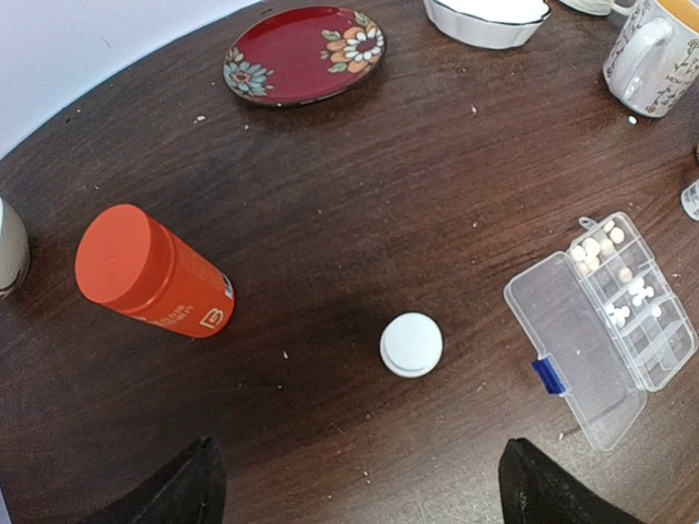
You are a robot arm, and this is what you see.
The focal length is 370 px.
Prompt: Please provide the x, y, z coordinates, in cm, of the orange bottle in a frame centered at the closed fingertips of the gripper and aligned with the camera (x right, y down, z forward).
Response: (-10.3, -5.4, 5.4)

